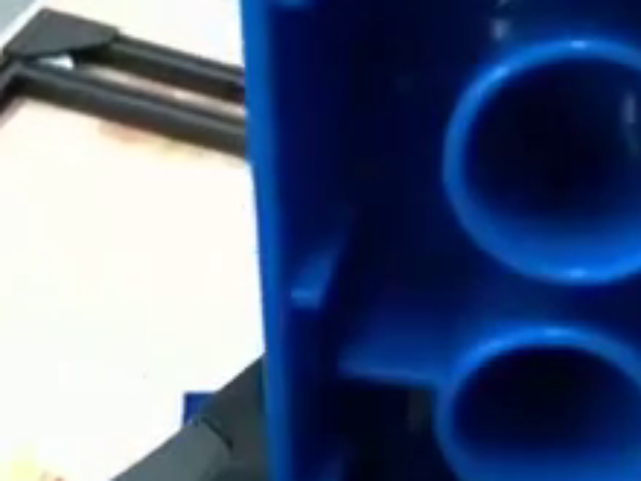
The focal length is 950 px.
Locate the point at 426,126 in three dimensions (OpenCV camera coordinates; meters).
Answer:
(0.008, -0.008, 0.067)

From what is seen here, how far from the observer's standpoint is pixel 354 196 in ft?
0.21

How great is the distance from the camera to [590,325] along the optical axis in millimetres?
58

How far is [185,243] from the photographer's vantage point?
597mm

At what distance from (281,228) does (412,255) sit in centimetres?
1.8

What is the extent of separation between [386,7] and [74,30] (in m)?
0.67

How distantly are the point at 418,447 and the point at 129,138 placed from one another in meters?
0.61

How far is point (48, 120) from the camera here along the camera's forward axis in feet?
2.16

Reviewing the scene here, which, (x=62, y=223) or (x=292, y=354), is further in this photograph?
(x=62, y=223)

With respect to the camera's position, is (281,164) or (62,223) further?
(62,223)

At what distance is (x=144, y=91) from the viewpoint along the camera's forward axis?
67.0 centimetres

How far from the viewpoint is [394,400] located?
0.07m

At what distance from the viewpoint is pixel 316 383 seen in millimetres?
61

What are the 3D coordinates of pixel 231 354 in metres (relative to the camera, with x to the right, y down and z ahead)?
(-0.049, 0.063, 0.544)

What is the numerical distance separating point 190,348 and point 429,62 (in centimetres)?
48.8

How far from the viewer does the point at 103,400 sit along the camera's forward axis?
1.672 ft

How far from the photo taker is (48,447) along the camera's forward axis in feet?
1.59

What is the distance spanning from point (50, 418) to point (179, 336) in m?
0.08

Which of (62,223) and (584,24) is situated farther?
(62,223)

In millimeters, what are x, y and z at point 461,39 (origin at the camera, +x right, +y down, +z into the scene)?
(10, -14, 64)

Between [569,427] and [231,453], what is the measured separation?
0.079 feet
